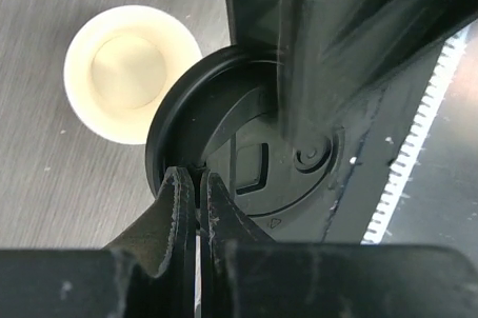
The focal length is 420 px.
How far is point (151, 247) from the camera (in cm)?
7.9
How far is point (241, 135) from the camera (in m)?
0.151
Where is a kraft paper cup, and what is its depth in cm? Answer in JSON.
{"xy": [127, 56], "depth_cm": 35.1}
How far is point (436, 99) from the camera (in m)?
0.427
